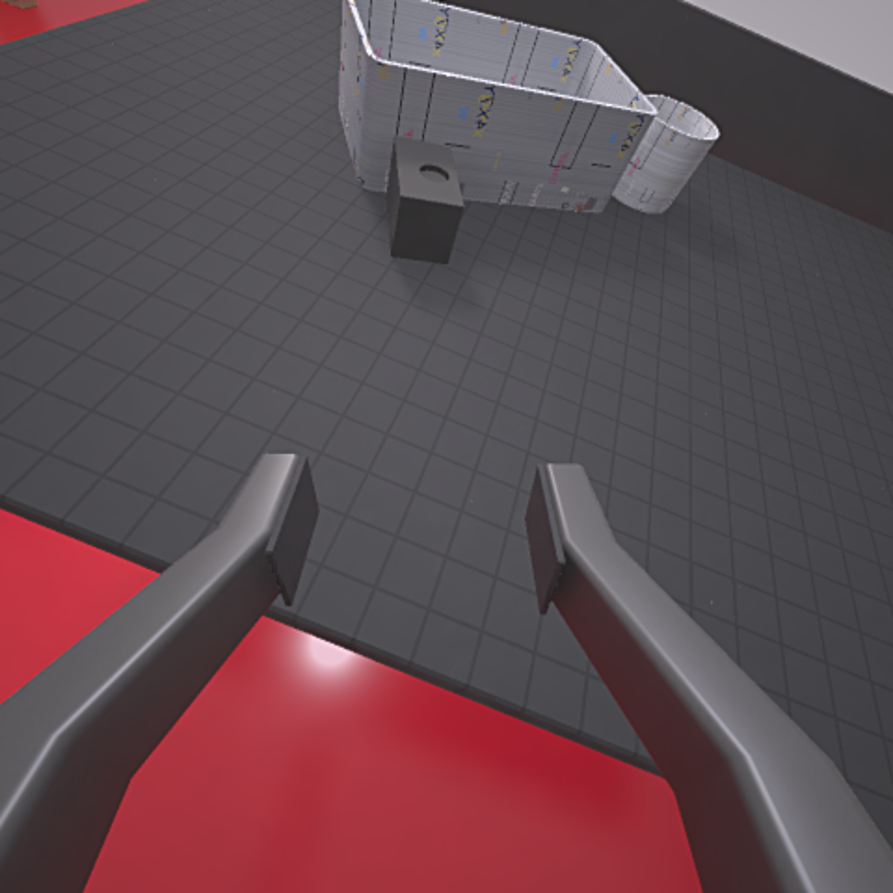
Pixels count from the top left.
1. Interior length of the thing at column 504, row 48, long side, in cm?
25.8 centimeters
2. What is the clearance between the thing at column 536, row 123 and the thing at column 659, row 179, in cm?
2.3 centimeters
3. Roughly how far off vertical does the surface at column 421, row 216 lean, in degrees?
0°
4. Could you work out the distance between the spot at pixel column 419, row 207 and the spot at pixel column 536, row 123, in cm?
15.3 centimeters
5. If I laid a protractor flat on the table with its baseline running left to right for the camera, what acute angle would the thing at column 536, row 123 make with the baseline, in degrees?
14°
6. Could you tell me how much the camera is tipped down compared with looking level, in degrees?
55°
